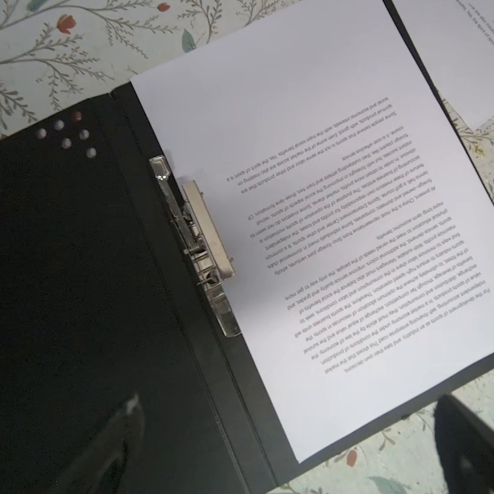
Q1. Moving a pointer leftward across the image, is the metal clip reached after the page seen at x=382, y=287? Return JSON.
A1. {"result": "yes"}

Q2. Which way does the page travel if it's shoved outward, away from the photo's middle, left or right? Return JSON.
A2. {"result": "right"}

